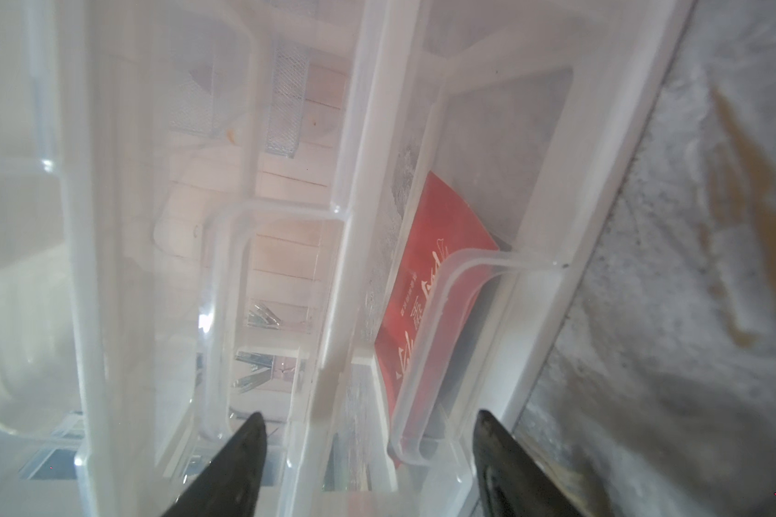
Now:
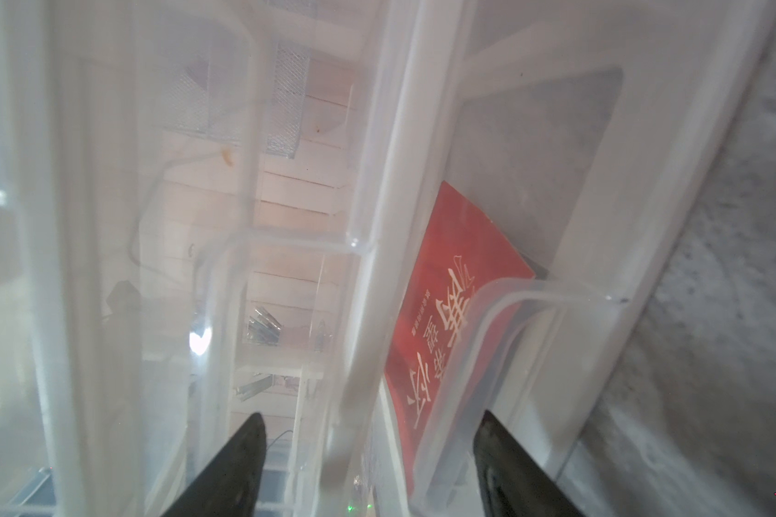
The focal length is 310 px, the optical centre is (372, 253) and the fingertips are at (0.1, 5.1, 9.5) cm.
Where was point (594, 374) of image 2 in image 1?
[545, 330]
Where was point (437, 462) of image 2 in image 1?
[411, 410]
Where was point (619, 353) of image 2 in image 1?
[564, 311]
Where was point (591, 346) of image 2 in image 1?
[541, 306]
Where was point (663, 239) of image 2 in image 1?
[594, 213]
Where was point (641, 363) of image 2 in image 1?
[578, 315]
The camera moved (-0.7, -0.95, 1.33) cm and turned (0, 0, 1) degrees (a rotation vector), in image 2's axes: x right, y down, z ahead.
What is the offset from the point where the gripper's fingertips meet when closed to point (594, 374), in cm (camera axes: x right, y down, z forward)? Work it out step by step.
In image 1: (545, 330)
Lens distortion: small
Corrected for the turn = (545, 330) rotated by (0, 0, -1) degrees = (546, 327)
Shift in x = 546 - 594 = -48 px
Pixels from centre = 546 - 372 = 174 px
Depth = (focal length * move right - pixels from centre * move ahead) / shift = (310 * (-0.7) - 174 * 1.33) / (-48) = (-217 - 231.42) / (-48) = -448.42 / (-48) = 9.3 cm
Right of the camera ~ 6.7 cm
Down from the camera ~ 3.4 cm
From the fingertips = (right, down, depth) - fingertips = (6.7, 3.4, 9.3) - (0.1, 5.1, 9.5) = (6.6, -1.7, -0.2) cm
Between the fingers? no
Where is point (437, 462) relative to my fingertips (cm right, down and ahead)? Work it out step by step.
In image 1: (411, 410)
Lens distortion: small
Corrected for the turn = (411, 410) rotated by (0, 0, -1) degrees = (414, 409)
Shift in y = 409 - 462 = -53 px
Pixels from centre = 409 - 253 = 156 px
Depth = (focal length * move down - pixels from centre * move ahead) / shift = (310 * (-0.95) - 156 * 1.33) / (-53) = (-294.5 - 207.48) / (-53) = -501.98 / (-53) = 9.5 cm
Right of the camera ~ 2.0 cm
Down from the camera ~ 6.0 cm
From the fingertips = (right, down, depth) - fingertips = (2.0, 6.0, 9.5) - (0.1, 5.1, 9.5) = (1.9, 0.9, 0.0) cm
Between the fingers? yes
